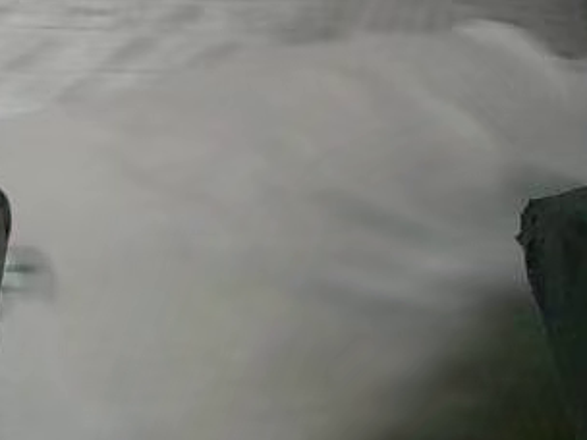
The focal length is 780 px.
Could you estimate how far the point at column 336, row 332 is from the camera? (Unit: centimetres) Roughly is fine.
28 centimeters
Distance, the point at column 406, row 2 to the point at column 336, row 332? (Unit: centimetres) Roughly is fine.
82 centimeters
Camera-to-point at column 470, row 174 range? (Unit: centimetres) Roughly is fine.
38 centimeters
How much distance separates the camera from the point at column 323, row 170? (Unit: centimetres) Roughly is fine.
35 centimeters
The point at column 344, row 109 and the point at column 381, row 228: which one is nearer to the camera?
The point at column 381, row 228
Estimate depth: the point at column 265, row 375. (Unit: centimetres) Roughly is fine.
26 centimeters
